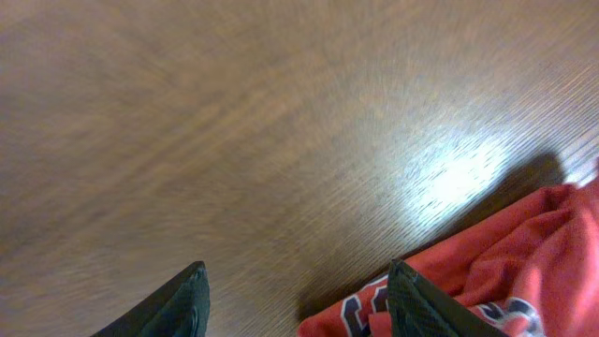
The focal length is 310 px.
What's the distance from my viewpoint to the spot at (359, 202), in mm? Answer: 178mm from the camera.
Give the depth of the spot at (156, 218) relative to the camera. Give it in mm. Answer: Maybe 154mm.
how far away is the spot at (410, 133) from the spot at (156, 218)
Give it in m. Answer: roughly 0.152m
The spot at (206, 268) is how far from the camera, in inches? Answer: Close to 6.3in.
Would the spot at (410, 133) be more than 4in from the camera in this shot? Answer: yes
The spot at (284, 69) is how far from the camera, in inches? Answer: Looks like 6.7in.
